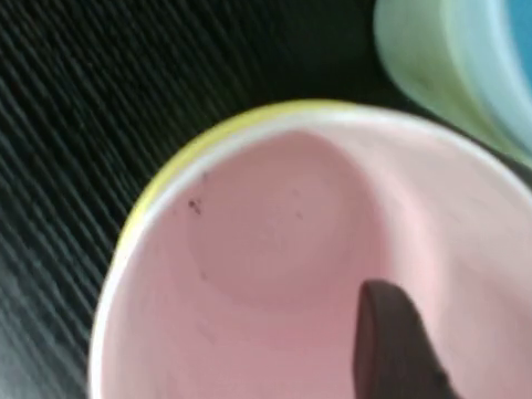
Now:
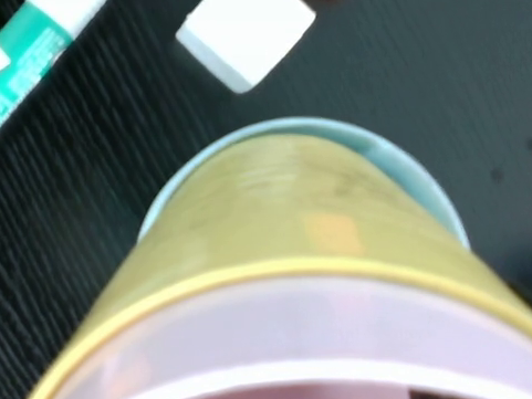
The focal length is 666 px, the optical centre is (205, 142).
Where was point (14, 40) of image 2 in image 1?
out of view
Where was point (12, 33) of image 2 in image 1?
out of view
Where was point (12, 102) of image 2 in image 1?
out of view
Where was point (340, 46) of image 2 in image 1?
out of view
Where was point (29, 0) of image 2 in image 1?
out of view
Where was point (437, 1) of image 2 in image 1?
out of view
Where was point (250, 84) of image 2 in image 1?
out of view
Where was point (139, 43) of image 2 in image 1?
out of view
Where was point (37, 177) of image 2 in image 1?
out of view
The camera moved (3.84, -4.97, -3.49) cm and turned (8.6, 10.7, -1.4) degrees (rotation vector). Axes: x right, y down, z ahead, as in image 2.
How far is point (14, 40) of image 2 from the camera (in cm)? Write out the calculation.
Match in image 1: out of view, so can't triangulate
Estimated depth ≈ 22.3 cm
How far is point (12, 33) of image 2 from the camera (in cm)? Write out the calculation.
Match in image 1: out of view, so can't triangulate
Estimated depth ≈ 22.3 cm
